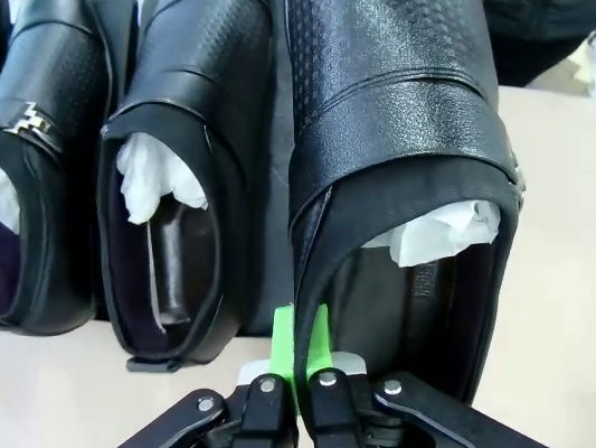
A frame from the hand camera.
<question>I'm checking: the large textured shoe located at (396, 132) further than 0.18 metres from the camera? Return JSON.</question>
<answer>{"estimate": false}</answer>
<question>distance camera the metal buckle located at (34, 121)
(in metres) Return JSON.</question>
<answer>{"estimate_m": 0.191}</answer>
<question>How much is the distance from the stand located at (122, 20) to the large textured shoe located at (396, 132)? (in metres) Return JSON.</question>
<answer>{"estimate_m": 0.255}</answer>
